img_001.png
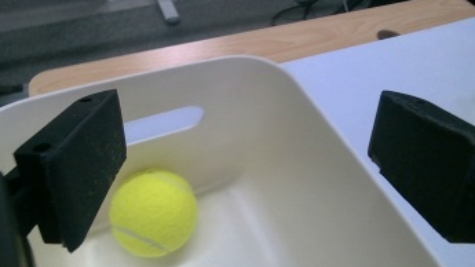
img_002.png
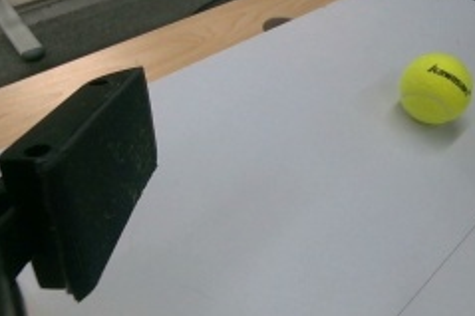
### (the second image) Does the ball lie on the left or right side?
right

